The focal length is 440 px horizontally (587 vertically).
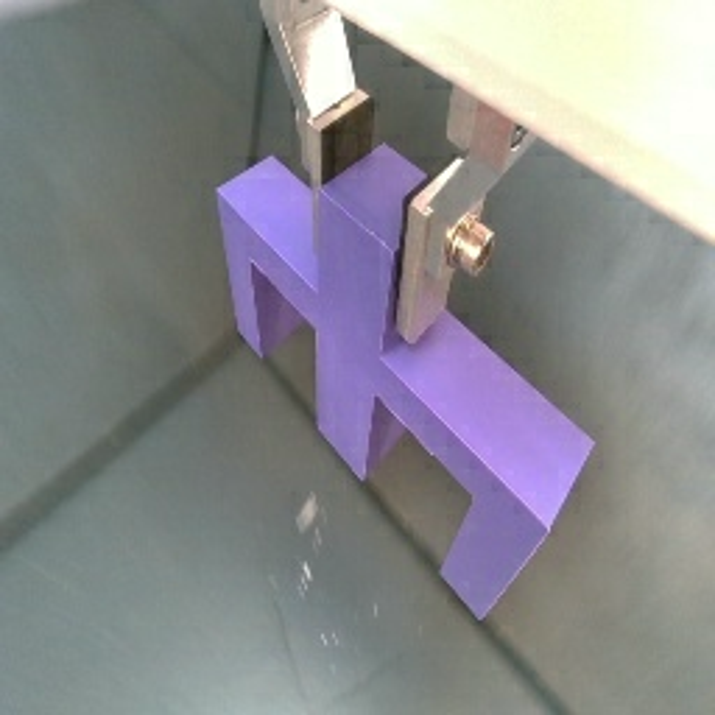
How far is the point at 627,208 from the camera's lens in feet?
0.724

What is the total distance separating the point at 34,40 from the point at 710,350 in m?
0.397

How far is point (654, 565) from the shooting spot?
8.06 inches

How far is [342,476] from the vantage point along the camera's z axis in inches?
11.53

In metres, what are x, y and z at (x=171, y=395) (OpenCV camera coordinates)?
(-0.129, 0.019, 0.319)

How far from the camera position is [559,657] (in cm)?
22.2

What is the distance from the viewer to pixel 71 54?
280 mm

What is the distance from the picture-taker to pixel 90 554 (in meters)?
0.263

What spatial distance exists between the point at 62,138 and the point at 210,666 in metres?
0.258

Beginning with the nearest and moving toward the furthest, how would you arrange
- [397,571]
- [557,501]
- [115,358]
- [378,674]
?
[557,501] < [378,674] < [397,571] < [115,358]

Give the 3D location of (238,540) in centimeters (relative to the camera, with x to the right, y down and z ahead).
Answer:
(-6.8, 8.4, 27.0)

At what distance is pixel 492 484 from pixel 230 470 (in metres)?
0.202

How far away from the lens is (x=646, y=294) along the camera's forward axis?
8.42 inches

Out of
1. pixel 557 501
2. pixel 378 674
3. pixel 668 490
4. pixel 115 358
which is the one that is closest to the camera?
pixel 557 501

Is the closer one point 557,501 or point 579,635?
point 557,501

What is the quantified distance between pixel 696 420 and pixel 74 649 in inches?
12.98

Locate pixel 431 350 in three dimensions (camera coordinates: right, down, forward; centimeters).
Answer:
(3.0, -0.3, 15.8)

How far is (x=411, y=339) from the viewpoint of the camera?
5.70 inches

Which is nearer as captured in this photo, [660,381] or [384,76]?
[660,381]

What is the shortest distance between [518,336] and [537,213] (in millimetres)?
52

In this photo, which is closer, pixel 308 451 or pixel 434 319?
pixel 434 319

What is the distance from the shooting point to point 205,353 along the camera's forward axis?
0.330 m

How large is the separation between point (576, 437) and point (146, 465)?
0.262 metres
